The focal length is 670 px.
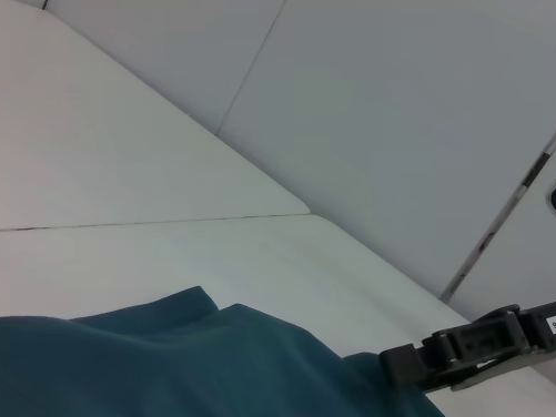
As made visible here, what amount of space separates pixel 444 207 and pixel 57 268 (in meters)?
0.513

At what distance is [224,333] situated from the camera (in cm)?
44.0

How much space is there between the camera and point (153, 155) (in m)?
0.731

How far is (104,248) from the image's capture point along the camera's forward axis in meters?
0.489

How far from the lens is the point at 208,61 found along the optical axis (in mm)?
956

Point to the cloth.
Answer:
(147, 393)

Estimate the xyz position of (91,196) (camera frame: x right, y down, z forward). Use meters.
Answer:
(-0.155, -0.010, 0.556)

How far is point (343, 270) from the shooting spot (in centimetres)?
71.6

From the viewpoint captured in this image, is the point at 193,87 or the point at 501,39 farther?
the point at 193,87

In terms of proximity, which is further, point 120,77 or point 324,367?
point 120,77

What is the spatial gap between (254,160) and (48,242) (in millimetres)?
498

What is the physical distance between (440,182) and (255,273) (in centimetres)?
32.1

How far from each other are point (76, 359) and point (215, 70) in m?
0.660

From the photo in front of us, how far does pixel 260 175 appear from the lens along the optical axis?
2.874 feet

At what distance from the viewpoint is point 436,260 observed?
0.822m

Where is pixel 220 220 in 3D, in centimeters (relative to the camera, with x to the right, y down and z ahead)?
(-5.7, 1.1, 66.1)

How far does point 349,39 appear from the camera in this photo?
0.857 metres

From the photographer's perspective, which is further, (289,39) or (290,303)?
(289,39)
